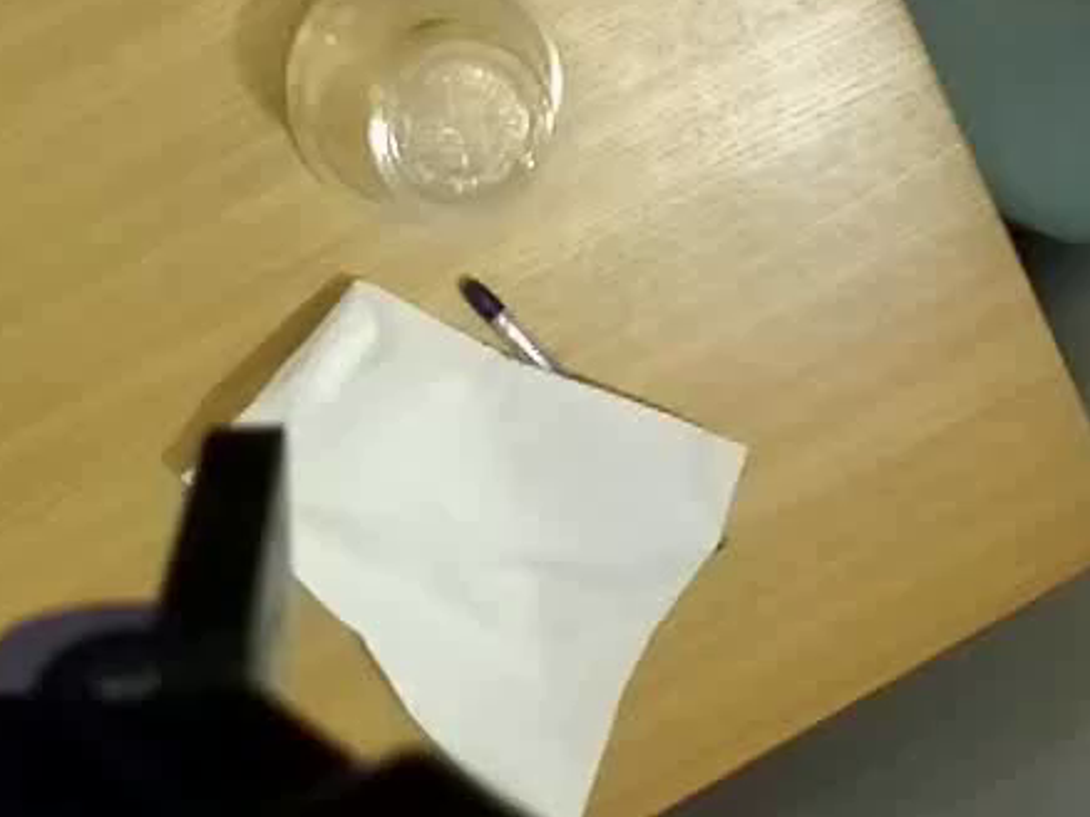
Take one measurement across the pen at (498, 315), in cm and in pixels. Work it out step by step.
Physical span ~ 5.1 cm
Endpoints: (461, 278), (556, 373)
Apparent span = sqrt((556 - 461)**2 + (373 - 278)**2) = 134 px
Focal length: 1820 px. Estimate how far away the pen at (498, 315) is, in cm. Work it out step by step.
Depth = focal length * physical span / apparent span = 1820 * 5.1 / 134 = 69.3 cm
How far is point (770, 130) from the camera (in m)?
0.657
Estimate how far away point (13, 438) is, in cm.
64.2
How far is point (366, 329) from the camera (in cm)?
65.0
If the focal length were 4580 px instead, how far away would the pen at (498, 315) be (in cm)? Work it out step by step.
Depth = focal length * physical span / apparent span = 4580 * 5.1 / 134 = 174.3 cm
